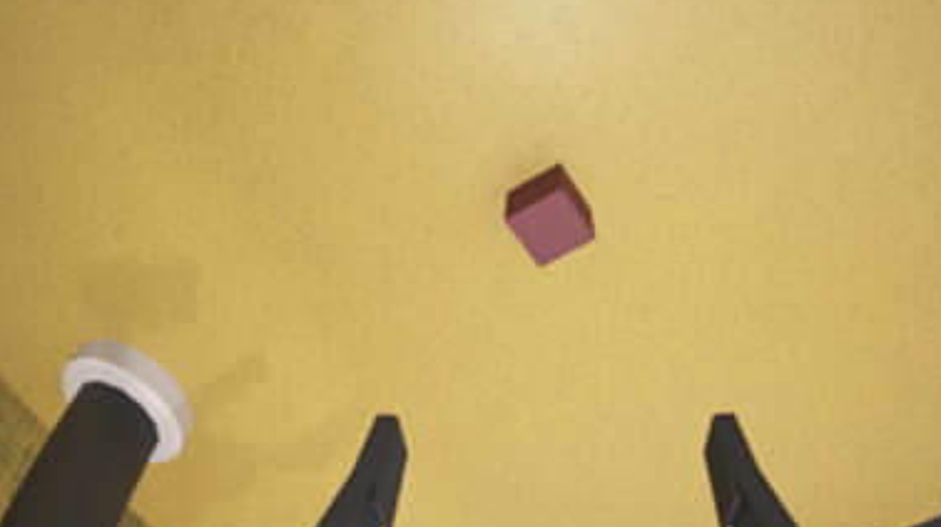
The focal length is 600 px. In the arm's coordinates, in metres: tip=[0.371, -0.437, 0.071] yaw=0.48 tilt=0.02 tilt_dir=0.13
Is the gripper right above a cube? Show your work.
Cube: pixel (548, 215)
Going straight down, the gripper lands at: (549, 220)
Gap right in the picture ≈ 0.000 m
Gap up in the picture ≈ 0.002 m
Picture right, in the arm's axes = (cos(yaw), sin(yaw)) = (cos(0.48), sin(0.48)) = (0.887, 0.462)
Picture up, in the arm's axes = (-sin(yaw), cos(yaw)) = (-0.462, 0.887)
Move = gap right × picture right + gap up × picture up = 0.000 × (0.887, 0.462) + 0.002 × (-0.462, 0.887) = (-0.001, 0.002) m
Target = tip + move = (0.371, -0.437) + (-0.001, 0.002) = (0.370, -0.435) m
Distance to move = √((-0.001)² + 0.002²) = 0.002 m
Lined up (within 0.02 m)? 0.002 < 0.02, so yes
